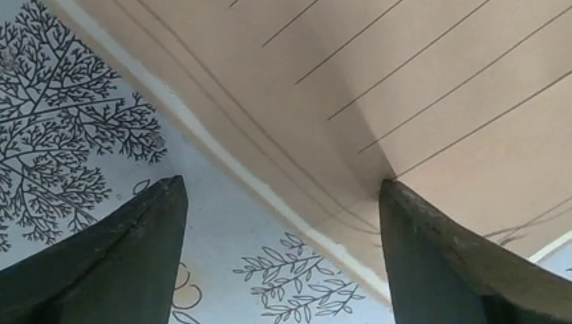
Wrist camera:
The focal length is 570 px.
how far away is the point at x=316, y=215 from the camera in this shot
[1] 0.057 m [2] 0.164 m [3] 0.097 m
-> 2
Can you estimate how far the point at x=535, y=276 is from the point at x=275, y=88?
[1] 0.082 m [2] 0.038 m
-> 1
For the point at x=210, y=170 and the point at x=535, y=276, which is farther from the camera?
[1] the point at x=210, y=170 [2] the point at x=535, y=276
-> 1
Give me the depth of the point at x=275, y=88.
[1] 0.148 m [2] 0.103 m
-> 1
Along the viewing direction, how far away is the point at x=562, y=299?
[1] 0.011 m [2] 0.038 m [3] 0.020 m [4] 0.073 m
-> 4
